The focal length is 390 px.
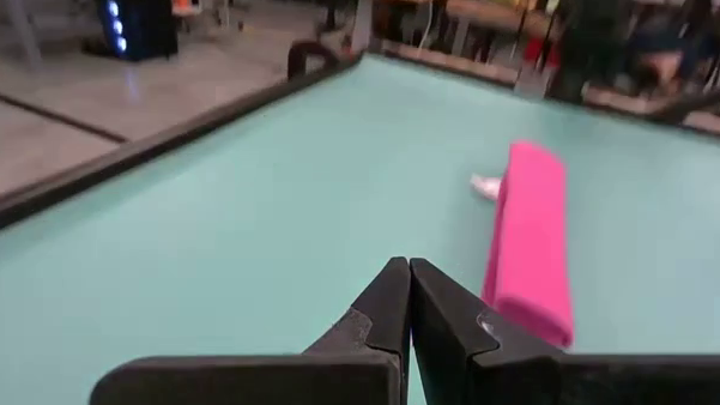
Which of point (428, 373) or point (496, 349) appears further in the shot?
point (428, 373)

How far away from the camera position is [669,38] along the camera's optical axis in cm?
47.0

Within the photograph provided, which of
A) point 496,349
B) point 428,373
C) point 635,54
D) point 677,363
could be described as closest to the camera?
point 677,363

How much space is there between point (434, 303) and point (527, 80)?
2.220 feet

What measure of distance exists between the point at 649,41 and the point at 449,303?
1.858ft

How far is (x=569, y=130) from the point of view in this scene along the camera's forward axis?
22.29 inches

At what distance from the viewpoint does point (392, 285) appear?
0.09 meters

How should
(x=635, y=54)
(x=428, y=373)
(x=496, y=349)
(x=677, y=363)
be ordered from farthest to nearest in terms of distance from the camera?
(x=635, y=54) > (x=428, y=373) > (x=496, y=349) > (x=677, y=363)

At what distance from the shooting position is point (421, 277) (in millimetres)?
90

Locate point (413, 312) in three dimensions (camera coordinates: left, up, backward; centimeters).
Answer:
(-1.3, -2.5, -8.9)

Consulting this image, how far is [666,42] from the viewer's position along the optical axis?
1.536 feet

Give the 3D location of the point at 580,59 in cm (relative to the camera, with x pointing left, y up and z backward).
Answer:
(-29.5, 19.2, -51.0)

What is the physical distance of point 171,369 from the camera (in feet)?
0.12

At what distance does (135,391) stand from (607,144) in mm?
637

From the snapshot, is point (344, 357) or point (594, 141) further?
point (594, 141)

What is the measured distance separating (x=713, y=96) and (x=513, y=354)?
77.4cm

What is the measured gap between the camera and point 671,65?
0.46 m

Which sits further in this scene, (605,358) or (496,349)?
(496,349)

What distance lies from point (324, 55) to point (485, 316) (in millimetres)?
657

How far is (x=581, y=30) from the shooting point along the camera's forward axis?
19.39 inches

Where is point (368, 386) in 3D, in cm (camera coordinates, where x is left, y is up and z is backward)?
(-0.1, -1.7, -3.5)

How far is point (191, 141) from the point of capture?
43.2cm
